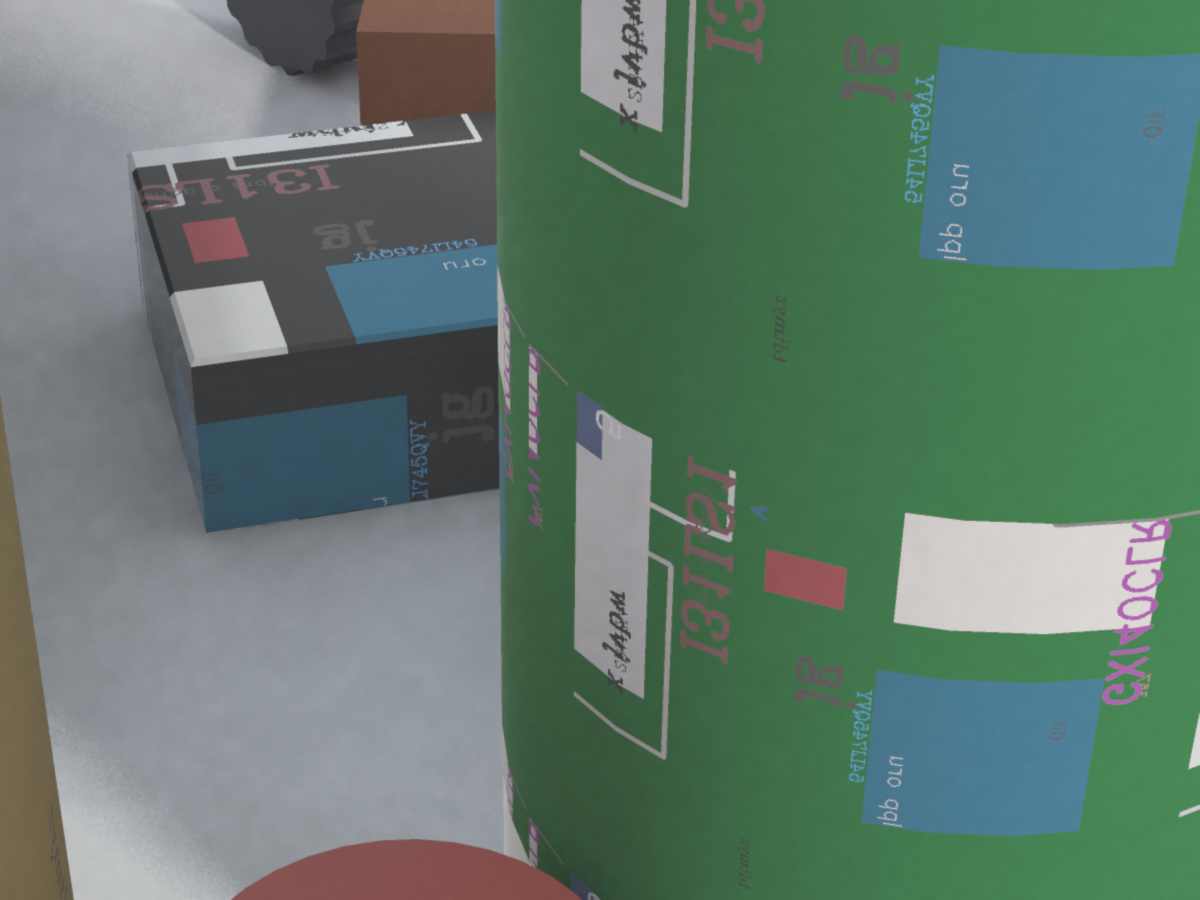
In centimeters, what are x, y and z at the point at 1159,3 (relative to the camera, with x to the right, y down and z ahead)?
(3.9, -3.1, 16.2)

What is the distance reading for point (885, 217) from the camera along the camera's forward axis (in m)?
0.173

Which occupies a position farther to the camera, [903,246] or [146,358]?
[146,358]

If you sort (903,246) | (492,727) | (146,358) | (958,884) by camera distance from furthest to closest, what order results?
(146,358)
(492,727)
(958,884)
(903,246)

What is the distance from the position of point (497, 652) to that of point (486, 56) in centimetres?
13.3

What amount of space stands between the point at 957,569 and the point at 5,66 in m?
0.363

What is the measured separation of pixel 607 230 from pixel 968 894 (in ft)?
0.222

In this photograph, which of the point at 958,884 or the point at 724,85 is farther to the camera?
the point at 958,884

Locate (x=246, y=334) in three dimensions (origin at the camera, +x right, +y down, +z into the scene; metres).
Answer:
(-0.052, -0.017, 0.348)

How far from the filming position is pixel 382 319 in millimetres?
352

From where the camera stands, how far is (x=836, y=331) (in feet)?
0.589

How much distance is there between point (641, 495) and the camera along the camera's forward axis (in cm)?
19.9

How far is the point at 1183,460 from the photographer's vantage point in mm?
184

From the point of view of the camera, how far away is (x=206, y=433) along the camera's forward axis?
34.8 centimetres

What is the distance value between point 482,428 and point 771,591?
171 mm

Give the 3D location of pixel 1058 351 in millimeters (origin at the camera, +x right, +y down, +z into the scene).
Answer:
(35, -7, 177)

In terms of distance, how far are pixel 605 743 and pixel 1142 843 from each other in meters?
0.049

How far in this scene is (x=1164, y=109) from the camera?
0.166 meters

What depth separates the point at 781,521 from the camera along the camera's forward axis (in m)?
0.191

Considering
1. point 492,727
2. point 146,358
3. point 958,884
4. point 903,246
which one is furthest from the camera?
point 146,358

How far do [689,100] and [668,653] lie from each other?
0.053m

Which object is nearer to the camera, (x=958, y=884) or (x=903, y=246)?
(x=903, y=246)

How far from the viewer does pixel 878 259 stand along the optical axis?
6.89 inches
